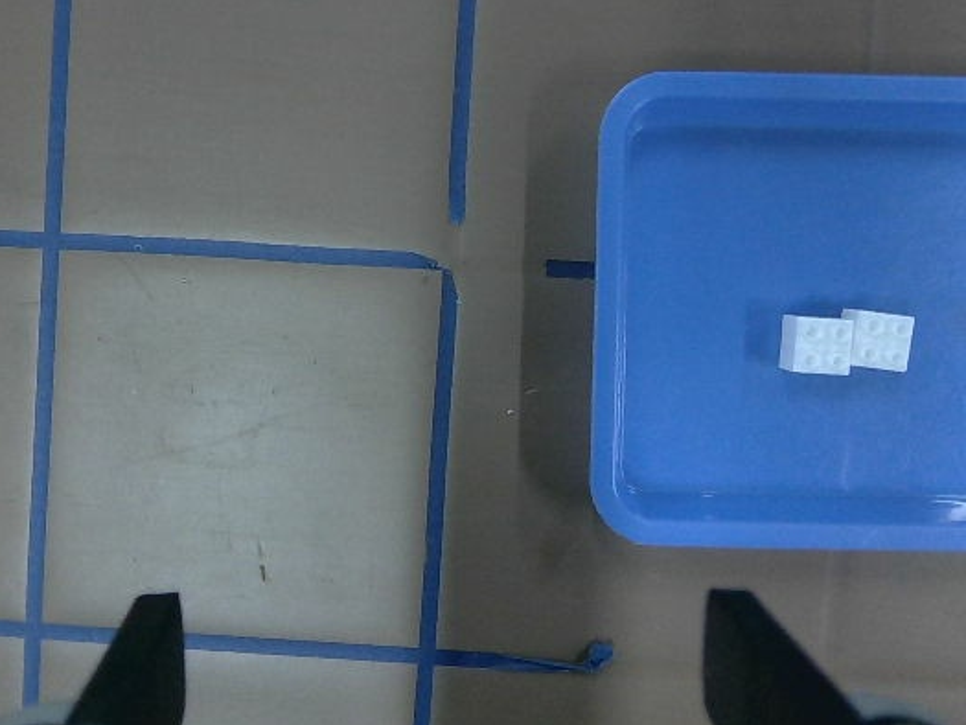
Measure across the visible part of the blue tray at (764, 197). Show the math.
Actual size ~ 26.4 cm
Opposite edges: (777, 545), (783, 76)
Size in the image = sqrt((783 - 777)**2 + (545 - 76)**2) = 469 px
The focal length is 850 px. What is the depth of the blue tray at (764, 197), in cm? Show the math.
Distance from the camera = focal length * actual size / size in the image = 850 * 26.4 / 469 = 47.8 cm
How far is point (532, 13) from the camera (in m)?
0.506
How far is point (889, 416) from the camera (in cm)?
50.8
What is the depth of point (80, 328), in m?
0.520
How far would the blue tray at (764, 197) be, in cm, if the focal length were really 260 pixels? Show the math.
Distance from the camera = focal length * actual size / size in the image = 260 * 26.4 / 469 = 14.6 cm
